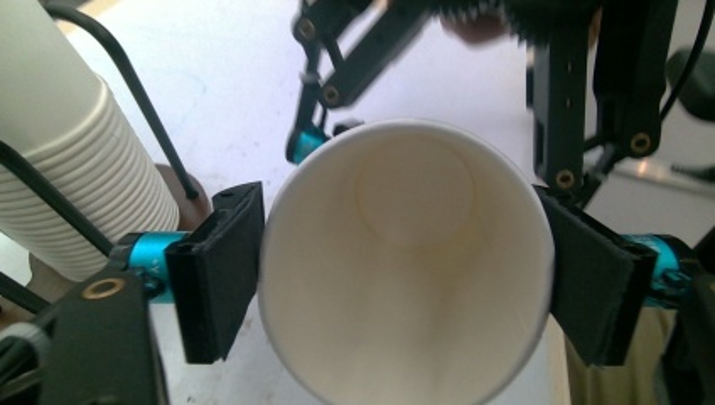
the spot at (629, 189) distance to camera (mm): 1060
estimated 3D distance, the spot at (400, 85) to the spot at (17, 194) (mm): 298
the spot at (117, 226) range from camera (mm): 190
viewer distance to the spot at (348, 372) (mm): 88
